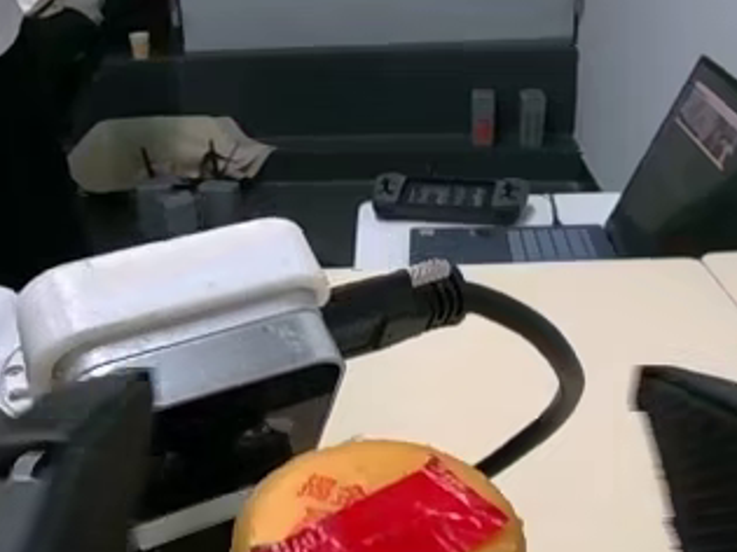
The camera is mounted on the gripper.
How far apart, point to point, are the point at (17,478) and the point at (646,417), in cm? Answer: 6.2 cm
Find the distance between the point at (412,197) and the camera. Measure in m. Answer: 1.276 m
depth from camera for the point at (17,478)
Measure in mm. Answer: 75 mm
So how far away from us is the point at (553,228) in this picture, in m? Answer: 1.270 m
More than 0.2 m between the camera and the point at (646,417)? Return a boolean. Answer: false
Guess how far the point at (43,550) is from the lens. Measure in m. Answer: 0.067 m
